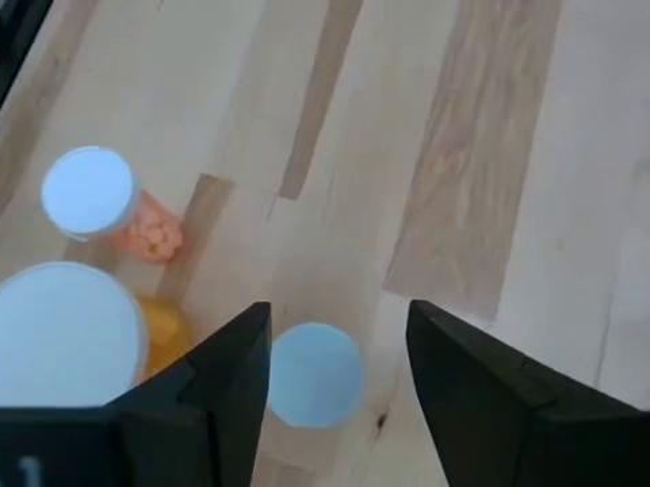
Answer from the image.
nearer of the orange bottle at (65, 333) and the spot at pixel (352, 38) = orange bottle at (65, 333)
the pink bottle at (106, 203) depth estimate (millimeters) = 120
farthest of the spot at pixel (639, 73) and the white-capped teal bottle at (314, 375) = spot at pixel (639, 73)
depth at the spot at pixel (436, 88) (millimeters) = 200
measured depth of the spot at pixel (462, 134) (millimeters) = 196
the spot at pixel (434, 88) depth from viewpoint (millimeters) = 200
